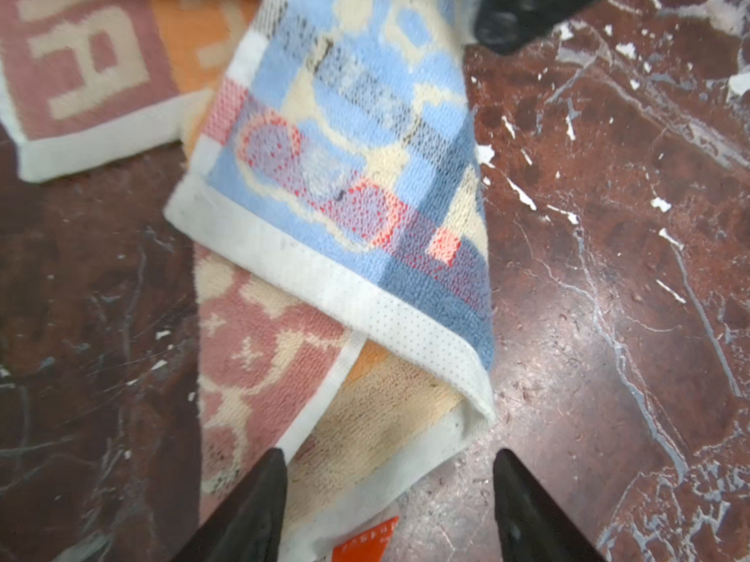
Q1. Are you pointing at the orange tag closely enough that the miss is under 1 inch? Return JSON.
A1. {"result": false}

